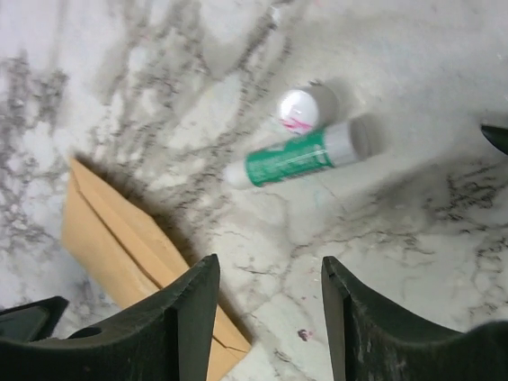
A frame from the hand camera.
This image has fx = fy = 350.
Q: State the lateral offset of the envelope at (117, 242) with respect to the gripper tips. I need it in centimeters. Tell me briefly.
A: Just about 14.2 centimeters to the left.
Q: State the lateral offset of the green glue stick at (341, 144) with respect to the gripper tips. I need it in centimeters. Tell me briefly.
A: Just about 3.1 centimeters to the right.
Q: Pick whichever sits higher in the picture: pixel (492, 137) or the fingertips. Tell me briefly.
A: Pixel (492, 137) is higher in the picture.
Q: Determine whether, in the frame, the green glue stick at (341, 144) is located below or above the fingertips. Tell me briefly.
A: The green glue stick at (341, 144) appears above the fingertips in the frame.
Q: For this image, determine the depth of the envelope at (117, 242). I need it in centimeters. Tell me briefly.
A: Depth: 31.3 centimeters.
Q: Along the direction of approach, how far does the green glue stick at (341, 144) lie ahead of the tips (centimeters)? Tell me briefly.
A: Roughly 4.0 centimeters ahead of the tips.
